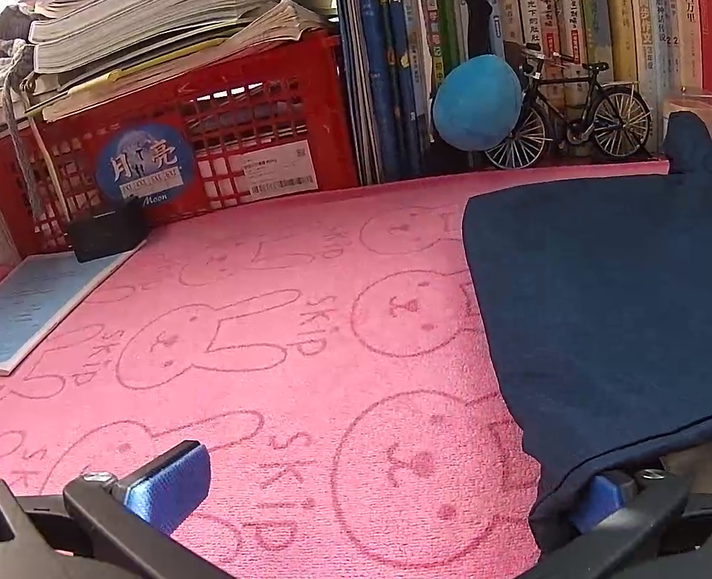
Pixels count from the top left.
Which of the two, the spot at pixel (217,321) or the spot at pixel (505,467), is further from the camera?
The spot at pixel (217,321)
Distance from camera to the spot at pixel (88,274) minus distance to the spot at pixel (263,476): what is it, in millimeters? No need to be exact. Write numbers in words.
Two hundred seven millimetres
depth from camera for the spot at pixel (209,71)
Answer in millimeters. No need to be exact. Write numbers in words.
Three hundred sixty-seven millimetres
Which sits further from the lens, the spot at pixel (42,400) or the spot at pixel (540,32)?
The spot at pixel (540,32)
